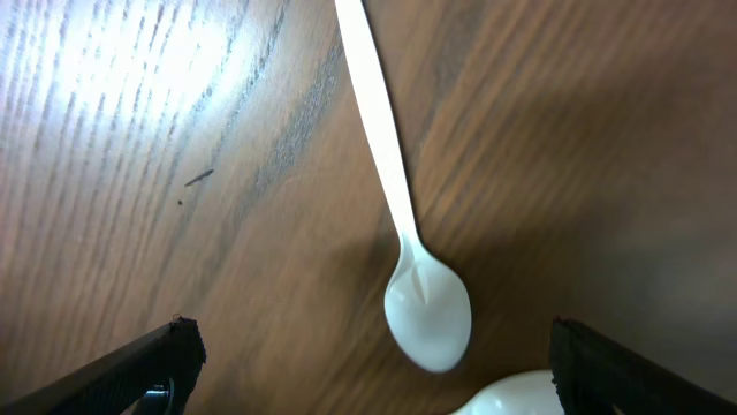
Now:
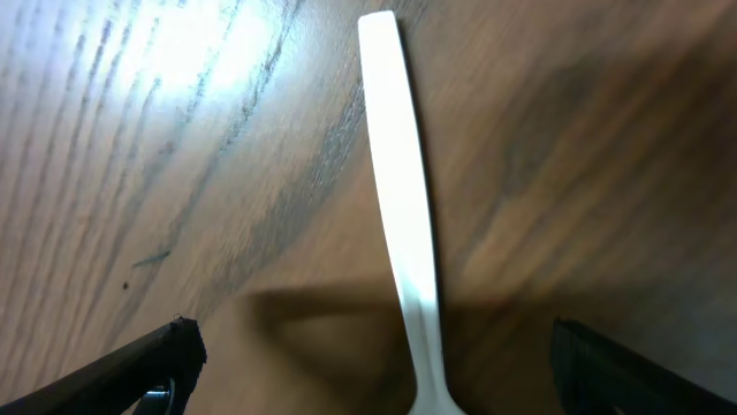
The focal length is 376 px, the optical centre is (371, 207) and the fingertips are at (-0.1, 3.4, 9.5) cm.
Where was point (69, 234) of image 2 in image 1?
[135, 166]
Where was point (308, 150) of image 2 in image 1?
[306, 81]
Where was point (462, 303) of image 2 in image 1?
[422, 177]
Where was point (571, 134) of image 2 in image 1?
[474, 51]
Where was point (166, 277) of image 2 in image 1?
[210, 190]
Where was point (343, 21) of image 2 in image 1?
out of view
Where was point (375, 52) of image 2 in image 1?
[346, 11]
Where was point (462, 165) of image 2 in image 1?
[409, 81]
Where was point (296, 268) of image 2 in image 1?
[306, 168]
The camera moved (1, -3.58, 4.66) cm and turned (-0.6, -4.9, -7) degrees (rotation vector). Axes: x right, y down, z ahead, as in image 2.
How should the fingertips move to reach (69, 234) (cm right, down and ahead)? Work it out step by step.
Same point in image 1: (135, 166)
Lens distortion: small
With the camera's turn undone = (135, 166) rotated by (0.6, 4.9, 7) degrees = (184, 139)
Parallax in x = 184 - 69 = 115 px
Pixels from centre = 184 - 371 = -187 px
Depth = (focal length * move right - pixels from centre * move ahead) / parallax = (376 * 1 - (-187) * 4.66) / 115 = (376 - (-871.42)) / 115 = 1247.42 / 115 = 10.8 cm
Right of the camera = (x - centre x) * depth / focal length = (69 - 371) * 10.8 / 376 = -8.7 cm
Down from the camera = (y - centre y) * depth / focal length = (234 - 207) * 10.8 / 376 = 0.8 cm
Offset = (right, down, depth) - fingertips = (-8.7, 0.8, 10.8) - (-0.1, 3.4, 9.5) = (-8.6, -2.6, 1.3) cm
Would the fingertips close on that exact spot? no
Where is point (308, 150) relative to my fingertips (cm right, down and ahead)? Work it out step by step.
Same point in image 1: (306, 81)
Lens distortion: small
With the camera's turn undone = (306, 81) rotated by (0.6, 4.9, 7) degrees = (354, 73)
Parallax in y = 73 - 150 = -77 px
Pixels from centre = 73 - 207 = -134 px
Depth = (focal length * move down - pixels from centre * move ahead) / parallax = (376 * (-3.58) - (-134) * 4.66) / (-77) = (-1346.08 - (-624.44)) / (-77) = -721.64 / (-77) = 9.4 cm
Right of the camera = (x - centre x) * depth / focal length = (308 - 371) * 9.4 / 376 = -1.6 cm
Down from the camera = (y - centre y) * depth / focal length = (150 - 207) * 9.4 / 376 = -1.4 cm
Offset = (right, down, depth) - fingertips = (-1.6, -1.4, 9.4) - (-0.1, 3.4, 9.5) = (-1.5, -4.8, -0.1) cm
Would the fingertips close on that exact spot? no
